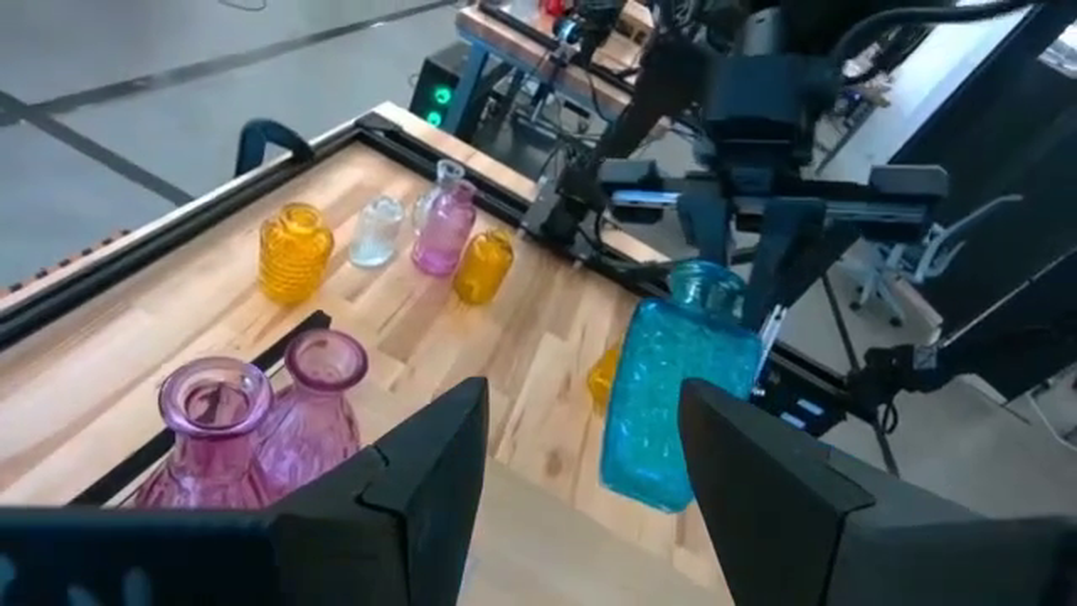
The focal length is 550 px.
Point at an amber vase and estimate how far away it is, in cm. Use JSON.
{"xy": [297, 236], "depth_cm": 55.0}
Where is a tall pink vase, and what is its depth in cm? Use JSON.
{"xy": [450, 219], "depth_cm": 69.9}
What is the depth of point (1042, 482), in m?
3.203
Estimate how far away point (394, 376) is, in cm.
59.2
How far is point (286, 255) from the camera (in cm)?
55.4
